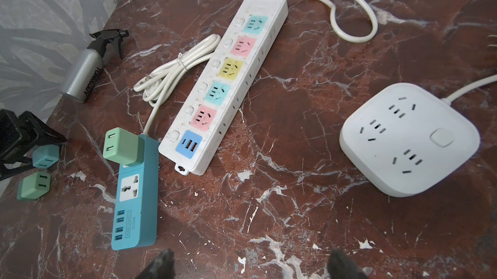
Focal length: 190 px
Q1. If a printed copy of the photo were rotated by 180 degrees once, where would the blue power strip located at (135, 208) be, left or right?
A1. right

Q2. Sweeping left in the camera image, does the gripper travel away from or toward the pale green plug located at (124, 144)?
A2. toward

